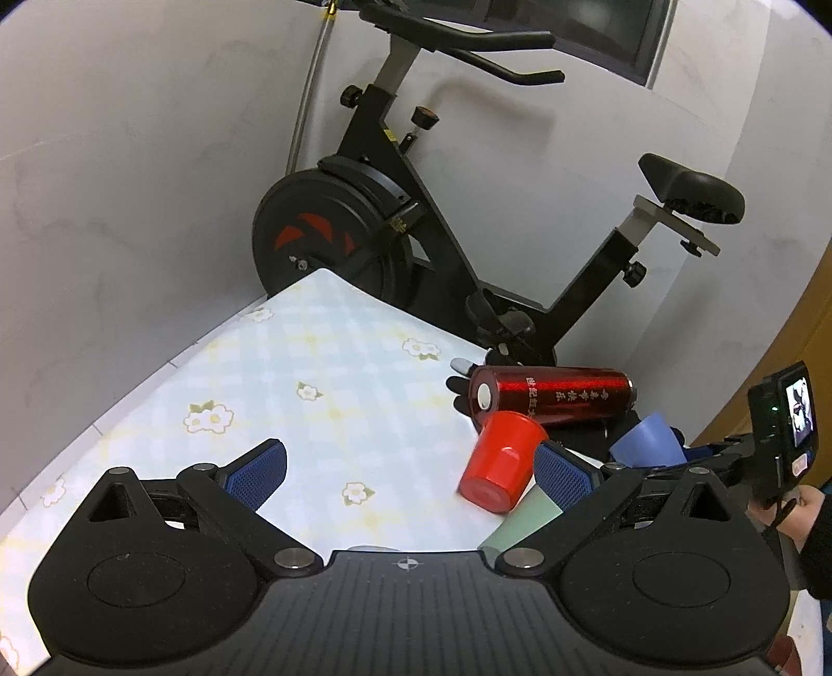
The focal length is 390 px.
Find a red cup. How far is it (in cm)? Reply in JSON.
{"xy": [501, 463], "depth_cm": 29.0}
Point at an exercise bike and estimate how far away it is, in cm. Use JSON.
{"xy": [416, 224], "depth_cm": 81.9}
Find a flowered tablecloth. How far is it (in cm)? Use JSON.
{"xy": [292, 385], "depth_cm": 36.2}
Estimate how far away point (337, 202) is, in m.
0.821
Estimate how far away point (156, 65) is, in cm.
48.7
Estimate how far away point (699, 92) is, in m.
0.614
